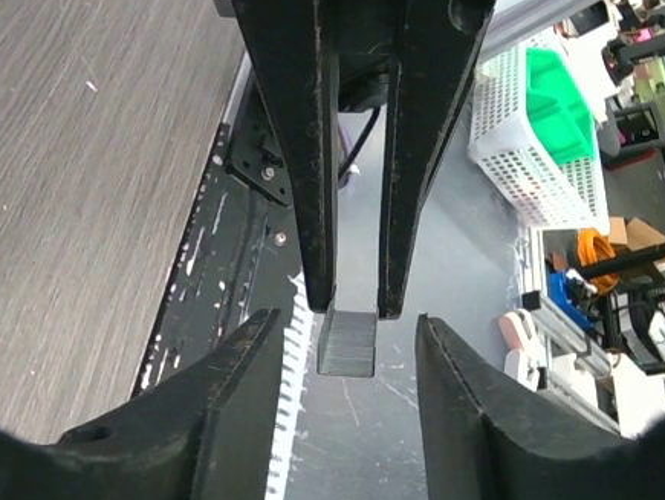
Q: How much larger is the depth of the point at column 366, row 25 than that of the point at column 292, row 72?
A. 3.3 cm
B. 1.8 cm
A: A.
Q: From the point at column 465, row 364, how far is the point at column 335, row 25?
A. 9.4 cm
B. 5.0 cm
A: A.
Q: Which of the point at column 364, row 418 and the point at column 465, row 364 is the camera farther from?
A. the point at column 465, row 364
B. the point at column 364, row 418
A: B.
